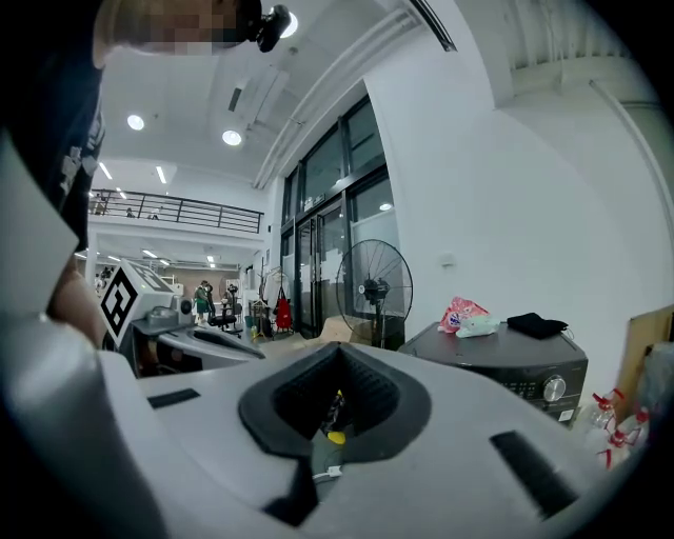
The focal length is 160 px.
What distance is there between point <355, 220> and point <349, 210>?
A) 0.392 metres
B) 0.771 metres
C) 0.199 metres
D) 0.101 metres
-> C
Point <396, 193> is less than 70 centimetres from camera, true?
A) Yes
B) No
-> B
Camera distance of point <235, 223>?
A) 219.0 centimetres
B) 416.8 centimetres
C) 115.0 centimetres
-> B
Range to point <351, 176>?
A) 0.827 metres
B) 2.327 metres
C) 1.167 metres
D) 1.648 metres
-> B
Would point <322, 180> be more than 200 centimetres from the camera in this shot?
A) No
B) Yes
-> B
